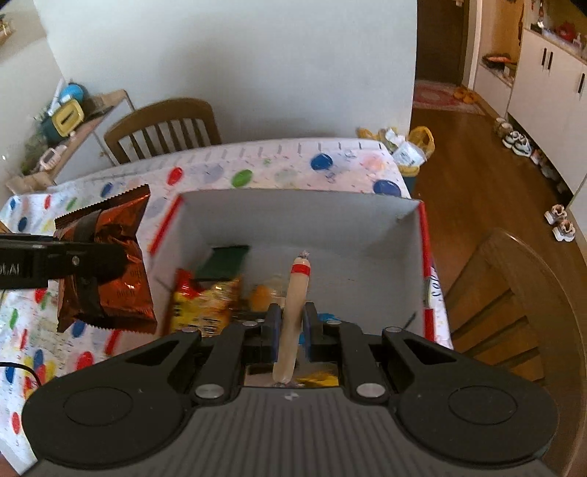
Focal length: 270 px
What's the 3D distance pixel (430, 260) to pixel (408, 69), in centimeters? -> roughly 105 cm
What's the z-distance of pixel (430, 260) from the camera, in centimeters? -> roughly 21 cm
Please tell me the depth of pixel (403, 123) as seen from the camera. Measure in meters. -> roughly 1.09 m
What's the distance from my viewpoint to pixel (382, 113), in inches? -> roughly 42 in
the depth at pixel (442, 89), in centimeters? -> roughly 205 cm
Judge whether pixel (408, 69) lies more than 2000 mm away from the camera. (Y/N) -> N
